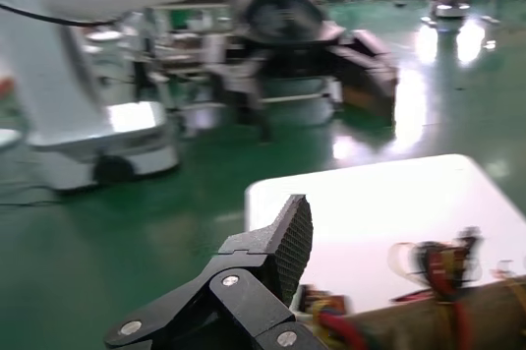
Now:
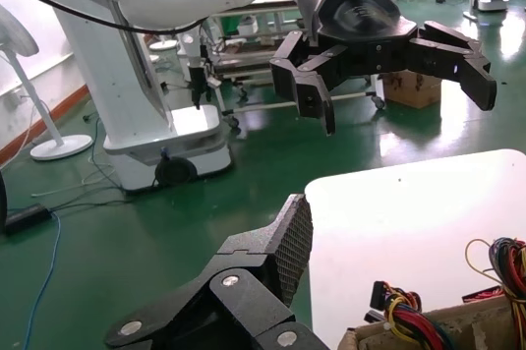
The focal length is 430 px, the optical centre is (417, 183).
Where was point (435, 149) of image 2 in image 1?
[389, 153]
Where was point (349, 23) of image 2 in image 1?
[273, 26]
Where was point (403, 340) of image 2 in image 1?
[325, 344]
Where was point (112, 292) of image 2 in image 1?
[36, 299]
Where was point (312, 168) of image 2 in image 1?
[262, 169]
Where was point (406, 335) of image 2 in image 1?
[331, 338]
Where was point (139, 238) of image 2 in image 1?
[70, 241]
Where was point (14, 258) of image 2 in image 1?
out of view
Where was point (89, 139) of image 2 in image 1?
[15, 134]
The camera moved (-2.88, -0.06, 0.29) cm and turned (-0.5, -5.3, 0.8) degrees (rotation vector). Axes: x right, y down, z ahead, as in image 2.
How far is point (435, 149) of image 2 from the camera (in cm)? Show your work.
Same point in image 1: (389, 153)
Lens distortion: small
Without the rotation = (389, 153) rotated by (0.5, 5.3, -0.8) degrees = (428, 149)
Parallax in x = 428 - 435 = -7 px, too small to triangulate
Depth by eye: about 222.3 cm
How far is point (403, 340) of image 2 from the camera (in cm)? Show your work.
Same point in image 1: (325, 344)
Lens distortion: small
Without the rotation = (325, 344) rotated by (0.5, 5.3, -0.8) degrees = (368, 338)
Parallax in x = 368 - 403 = -35 px
Pixels from centre = 368 - 417 = -49 px
Depth = (focal length * move right - pixels from centre * move ahead) / parallax = (430 * (-2.88) - (-49) * 0.29) / (-35) = (-1238.4 - (-14.21)) / (-35) = -1224.19 / (-35) = 35.0 cm
